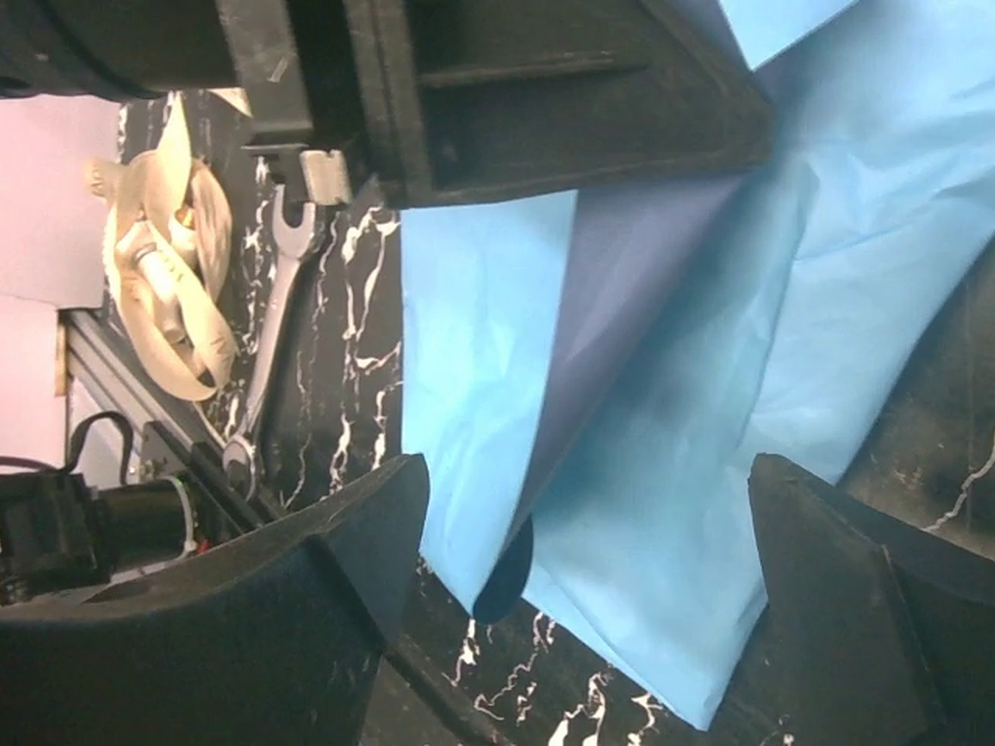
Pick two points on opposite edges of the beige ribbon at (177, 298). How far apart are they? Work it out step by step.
Actual size ≈ 17.3 cm
Edge pixels: (152, 151), (194, 399)
Size in pixels = √((194 − 152)² + (399 − 151)²) = 252 px
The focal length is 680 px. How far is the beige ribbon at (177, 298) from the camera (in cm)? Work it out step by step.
Distance from the camera = focal length × actual size / size in pixels = 680 × 17.3 / 252 = 46.7 cm
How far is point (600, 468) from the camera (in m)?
0.253
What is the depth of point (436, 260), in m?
0.276
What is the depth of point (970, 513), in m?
0.191
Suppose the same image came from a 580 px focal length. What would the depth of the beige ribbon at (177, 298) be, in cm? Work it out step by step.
Distance from the camera = focal length × actual size / size in pixels = 580 × 17.3 / 252 = 39.8 cm
